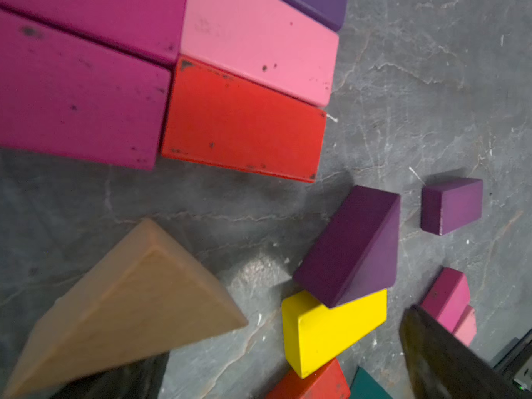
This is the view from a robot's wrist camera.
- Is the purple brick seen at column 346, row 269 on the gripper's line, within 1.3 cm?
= no
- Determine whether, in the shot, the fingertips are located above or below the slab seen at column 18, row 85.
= below
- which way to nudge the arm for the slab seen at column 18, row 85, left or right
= left
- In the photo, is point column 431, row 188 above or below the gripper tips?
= above
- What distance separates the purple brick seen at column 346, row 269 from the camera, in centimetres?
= 11.0
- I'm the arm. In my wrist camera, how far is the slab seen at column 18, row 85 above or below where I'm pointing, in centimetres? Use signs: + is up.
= +7.8
